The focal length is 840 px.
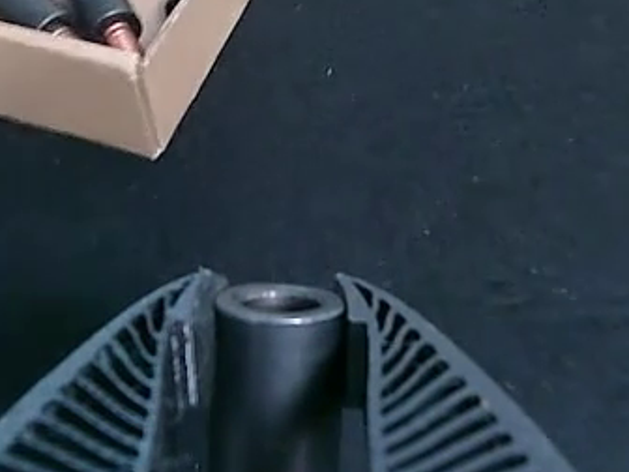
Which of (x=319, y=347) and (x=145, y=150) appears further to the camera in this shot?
(x=145, y=150)

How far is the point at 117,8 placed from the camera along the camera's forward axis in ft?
0.907

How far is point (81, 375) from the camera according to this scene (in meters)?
0.106

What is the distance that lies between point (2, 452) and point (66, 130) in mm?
191

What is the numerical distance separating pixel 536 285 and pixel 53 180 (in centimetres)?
14.7

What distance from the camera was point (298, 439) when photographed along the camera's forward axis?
0.127m

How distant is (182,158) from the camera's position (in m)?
0.264

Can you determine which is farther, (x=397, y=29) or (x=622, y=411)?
(x=397, y=29)

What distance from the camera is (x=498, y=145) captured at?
0.265 metres

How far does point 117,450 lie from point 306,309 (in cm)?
4.3

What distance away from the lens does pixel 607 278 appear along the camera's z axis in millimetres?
236

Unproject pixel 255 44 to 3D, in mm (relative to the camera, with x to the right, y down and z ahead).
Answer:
(-21, -67, 293)

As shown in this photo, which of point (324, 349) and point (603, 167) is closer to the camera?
point (324, 349)

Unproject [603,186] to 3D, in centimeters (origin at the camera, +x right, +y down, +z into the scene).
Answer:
(8.8, -1.5, 25.4)

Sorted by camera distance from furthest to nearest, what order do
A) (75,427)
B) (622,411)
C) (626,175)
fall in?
(626,175)
(622,411)
(75,427)

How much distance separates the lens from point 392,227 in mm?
248

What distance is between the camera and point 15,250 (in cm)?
24.6

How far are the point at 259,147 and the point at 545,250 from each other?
0.305 feet

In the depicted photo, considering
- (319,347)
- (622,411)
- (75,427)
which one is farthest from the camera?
(622,411)

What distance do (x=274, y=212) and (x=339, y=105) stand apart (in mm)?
47

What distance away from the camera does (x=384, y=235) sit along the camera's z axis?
0.807 ft

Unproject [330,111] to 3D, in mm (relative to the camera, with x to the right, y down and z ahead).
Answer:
(5, -41, 274)

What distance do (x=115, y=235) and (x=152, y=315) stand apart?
0.130 m
